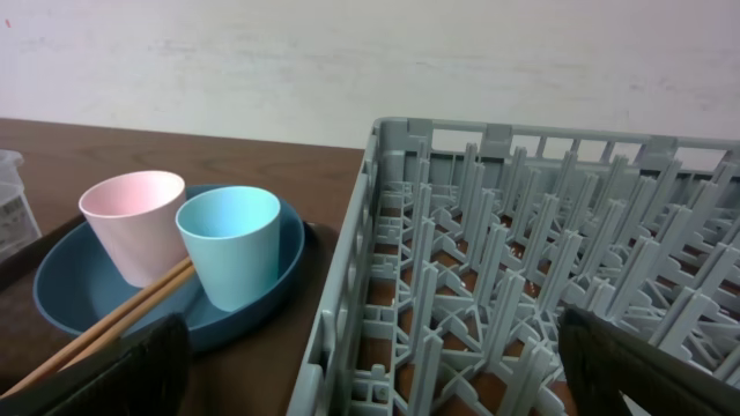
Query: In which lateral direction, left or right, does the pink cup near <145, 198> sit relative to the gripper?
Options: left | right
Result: left
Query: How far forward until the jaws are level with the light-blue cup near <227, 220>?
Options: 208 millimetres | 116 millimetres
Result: 208 millimetres
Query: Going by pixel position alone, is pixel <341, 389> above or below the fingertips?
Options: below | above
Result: below
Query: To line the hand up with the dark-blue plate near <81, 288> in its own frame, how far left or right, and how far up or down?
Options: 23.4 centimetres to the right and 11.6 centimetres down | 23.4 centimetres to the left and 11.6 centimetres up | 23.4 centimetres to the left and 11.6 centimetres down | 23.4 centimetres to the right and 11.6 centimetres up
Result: 23.4 centimetres to the left and 11.6 centimetres down
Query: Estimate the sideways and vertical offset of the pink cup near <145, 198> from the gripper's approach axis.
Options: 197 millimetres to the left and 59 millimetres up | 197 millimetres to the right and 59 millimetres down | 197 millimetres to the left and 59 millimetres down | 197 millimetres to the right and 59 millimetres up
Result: 197 millimetres to the left and 59 millimetres down
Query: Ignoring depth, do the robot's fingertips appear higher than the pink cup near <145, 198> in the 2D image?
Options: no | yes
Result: no
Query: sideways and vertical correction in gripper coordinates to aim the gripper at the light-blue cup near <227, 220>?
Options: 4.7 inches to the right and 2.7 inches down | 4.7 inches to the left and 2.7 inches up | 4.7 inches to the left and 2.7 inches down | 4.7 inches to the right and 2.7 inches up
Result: 4.7 inches to the left and 2.7 inches down
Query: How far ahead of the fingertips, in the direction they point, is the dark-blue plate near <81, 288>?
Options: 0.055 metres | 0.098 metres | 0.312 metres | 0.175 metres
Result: 0.175 metres
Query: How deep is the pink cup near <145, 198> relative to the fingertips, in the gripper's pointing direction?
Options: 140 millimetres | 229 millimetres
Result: 229 millimetres
